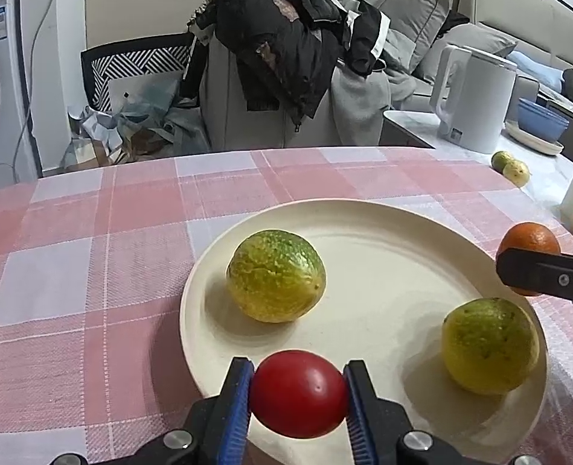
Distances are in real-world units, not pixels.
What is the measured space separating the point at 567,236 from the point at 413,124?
0.560 metres

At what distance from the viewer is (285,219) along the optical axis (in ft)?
0.832

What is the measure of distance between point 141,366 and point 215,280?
0.212ft

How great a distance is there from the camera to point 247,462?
0.141 metres

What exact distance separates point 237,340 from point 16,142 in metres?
1.315

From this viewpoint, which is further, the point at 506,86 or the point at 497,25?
the point at 497,25

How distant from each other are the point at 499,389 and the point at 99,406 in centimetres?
20.0

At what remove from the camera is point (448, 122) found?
29.33 inches

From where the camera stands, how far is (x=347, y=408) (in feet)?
0.359

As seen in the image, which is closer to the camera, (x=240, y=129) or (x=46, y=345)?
(x=46, y=345)

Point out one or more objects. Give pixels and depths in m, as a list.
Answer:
- red tomato (299, 394): 0.106 m
- cream plate (369, 233): 0.265 m

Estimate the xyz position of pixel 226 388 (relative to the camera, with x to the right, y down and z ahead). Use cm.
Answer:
(-1.8, 4.5, 10.0)

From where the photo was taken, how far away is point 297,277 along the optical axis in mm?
178

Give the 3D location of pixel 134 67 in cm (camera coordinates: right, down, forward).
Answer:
(-70.8, -78.7, 152.2)

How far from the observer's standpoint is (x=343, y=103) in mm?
1096

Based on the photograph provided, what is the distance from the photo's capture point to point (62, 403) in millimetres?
153

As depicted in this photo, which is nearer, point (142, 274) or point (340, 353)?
point (340, 353)

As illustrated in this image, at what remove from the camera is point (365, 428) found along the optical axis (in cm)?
8.4
